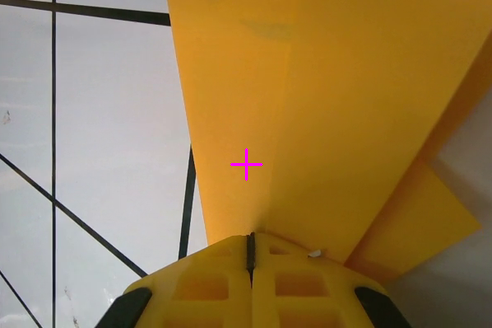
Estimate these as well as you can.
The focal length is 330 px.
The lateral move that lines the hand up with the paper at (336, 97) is 1.8 cm right.
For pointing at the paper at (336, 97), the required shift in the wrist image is up.
